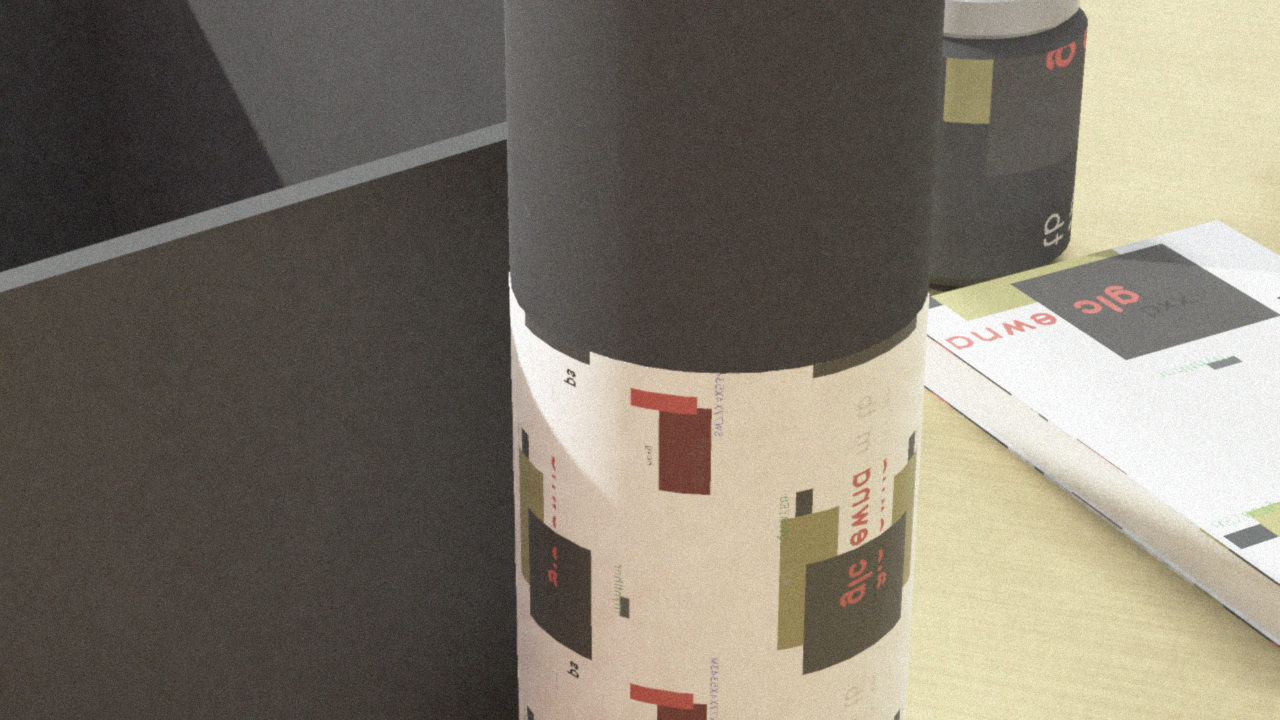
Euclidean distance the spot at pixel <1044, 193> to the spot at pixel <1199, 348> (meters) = 0.091
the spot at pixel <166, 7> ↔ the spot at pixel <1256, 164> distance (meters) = 0.407
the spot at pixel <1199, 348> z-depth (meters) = 0.859
